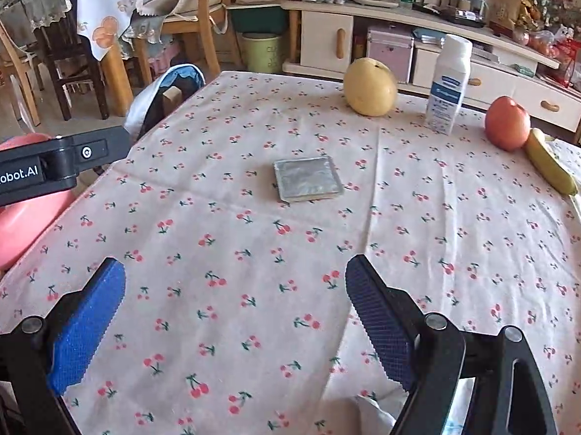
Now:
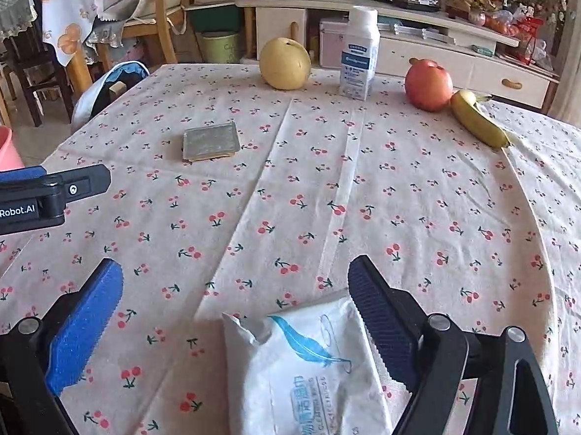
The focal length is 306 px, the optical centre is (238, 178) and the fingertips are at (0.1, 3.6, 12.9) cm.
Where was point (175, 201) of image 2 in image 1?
[279, 254]
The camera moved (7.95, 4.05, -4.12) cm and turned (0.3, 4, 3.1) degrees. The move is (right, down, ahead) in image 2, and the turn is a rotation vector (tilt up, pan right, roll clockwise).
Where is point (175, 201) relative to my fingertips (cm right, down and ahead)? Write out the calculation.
In image 1: (279, 254)
Lens distortion: small
Without the rotation = (279, 254) rotated by (-0.3, -4, -3.1) degrees = (262, 253)
Shift in x = 262 - 175 = 87 px
Pixels from centre = 262 - 238 = 24 px
Depth = (focal length * move right - pixels from centre * move ahead) / shift = (306 * 7.95 - 24 * (-4.12)) / 87 = (2432.7 - (-98.88)) / 87 = 2531.58 / 87 = 29.1 cm
Right of the camera = (x - centre x) * depth / focal length = (175 - 238) * 29.1 / 306 = -6.0 cm
Down from the camera = (y - centre y) * depth / focal length = (201 - 178) * 29.1 / 306 = 2.2 cm
Offset = (right, down, depth) - fingertips = (-6.0, 2.2, 29.1) - (0.1, 3.6, 12.9) = (-6.1, -1.4, 16.2) cm
Between the fingers? no
